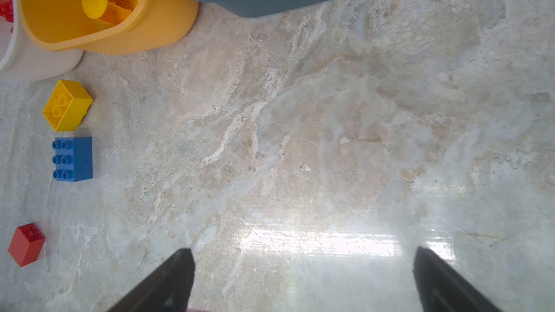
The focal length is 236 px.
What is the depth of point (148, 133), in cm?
26.3
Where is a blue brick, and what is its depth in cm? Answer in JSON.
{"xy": [72, 158], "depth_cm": 27.0}
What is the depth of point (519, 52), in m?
0.17
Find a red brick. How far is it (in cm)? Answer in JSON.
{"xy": [26, 244], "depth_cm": 30.3}
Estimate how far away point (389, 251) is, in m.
0.19
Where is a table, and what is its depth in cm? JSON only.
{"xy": [386, 117], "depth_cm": 19.3}
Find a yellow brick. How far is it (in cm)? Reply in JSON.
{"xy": [67, 105], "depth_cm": 26.9}
